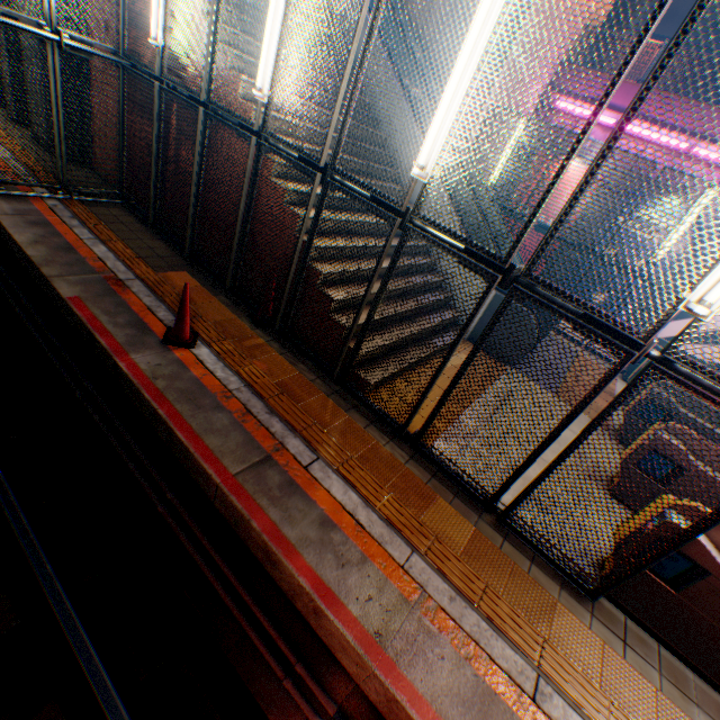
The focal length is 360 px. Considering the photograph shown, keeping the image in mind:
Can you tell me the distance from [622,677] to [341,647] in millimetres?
2696

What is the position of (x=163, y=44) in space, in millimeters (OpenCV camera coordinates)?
(-3001, -4825, 5504)

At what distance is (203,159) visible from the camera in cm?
569

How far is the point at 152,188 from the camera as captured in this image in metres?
6.73

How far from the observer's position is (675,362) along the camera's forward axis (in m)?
2.87

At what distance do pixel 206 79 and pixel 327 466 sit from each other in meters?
5.70

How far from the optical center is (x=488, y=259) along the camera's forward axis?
11.5 feet

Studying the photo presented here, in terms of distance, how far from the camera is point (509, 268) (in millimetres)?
3543

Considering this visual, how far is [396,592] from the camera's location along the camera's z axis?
10.6 ft

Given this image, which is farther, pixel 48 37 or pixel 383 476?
pixel 48 37

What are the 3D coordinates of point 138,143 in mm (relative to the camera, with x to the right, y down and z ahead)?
(-4378, -4288, 7129)

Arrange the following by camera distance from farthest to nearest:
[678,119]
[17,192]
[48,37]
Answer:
[678,119], [17,192], [48,37]

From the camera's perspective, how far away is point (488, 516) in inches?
170

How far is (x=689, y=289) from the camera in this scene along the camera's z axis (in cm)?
275

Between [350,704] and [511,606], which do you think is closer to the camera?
[350,704]

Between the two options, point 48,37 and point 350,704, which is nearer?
point 350,704

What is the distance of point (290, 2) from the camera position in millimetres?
4102

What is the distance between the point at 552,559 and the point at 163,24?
8.91m

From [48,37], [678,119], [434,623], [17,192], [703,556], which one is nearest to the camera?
[434,623]

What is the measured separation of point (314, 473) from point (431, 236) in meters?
2.91

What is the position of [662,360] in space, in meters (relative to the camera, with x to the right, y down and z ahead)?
(2.57, 0.00, 3.07)

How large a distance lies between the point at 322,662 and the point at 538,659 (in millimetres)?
1911

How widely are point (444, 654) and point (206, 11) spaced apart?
25.9ft
